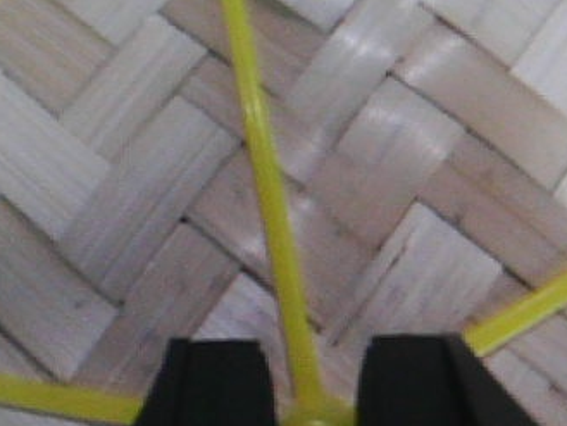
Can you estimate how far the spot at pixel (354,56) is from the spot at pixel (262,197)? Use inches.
1.1 inches
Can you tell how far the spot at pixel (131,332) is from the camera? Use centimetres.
13.5 centimetres
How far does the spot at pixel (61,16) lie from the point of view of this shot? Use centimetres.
14.4 centimetres
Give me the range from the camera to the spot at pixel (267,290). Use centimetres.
13.2 centimetres
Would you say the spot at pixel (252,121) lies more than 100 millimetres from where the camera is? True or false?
true
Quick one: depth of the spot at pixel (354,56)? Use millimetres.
138 millimetres
